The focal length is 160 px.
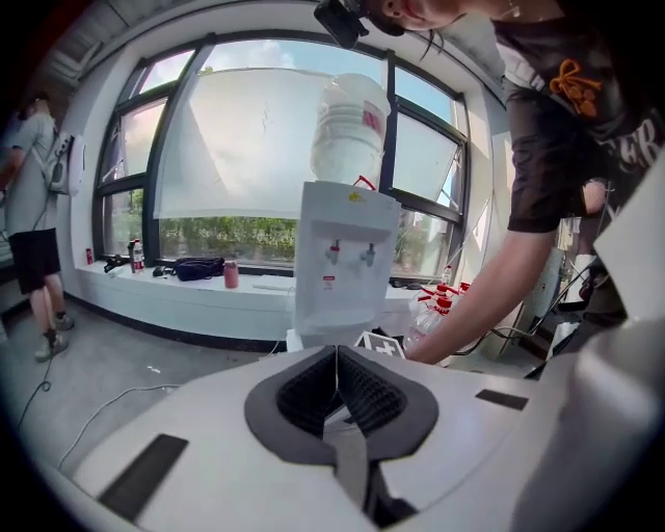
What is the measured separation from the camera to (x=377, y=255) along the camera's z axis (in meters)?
0.483

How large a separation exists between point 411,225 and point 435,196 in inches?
13.89

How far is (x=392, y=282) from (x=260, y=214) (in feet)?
3.599

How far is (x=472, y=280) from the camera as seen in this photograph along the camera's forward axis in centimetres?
115.5

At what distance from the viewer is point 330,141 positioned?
15.72 inches

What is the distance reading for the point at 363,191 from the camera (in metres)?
0.404

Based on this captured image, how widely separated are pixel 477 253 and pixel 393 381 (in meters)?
1.637

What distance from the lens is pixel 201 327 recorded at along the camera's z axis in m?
0.704

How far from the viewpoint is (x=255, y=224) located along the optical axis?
0.985 m

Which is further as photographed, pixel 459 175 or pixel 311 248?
pixel 459 175

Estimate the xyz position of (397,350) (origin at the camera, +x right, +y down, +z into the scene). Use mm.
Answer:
(95, 126, 212)

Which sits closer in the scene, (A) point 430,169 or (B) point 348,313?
(B) point 348,313

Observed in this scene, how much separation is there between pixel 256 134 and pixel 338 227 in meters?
1.047

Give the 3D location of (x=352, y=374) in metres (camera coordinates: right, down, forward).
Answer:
(0.011, 0.065, 0.084)

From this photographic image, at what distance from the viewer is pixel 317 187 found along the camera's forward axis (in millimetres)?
372

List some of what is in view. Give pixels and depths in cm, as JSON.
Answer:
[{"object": "big bottle", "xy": [350, 124], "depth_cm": 38.0}]

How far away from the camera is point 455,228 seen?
1.308 metres

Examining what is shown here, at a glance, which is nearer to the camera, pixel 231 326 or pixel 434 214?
pixel 231 326
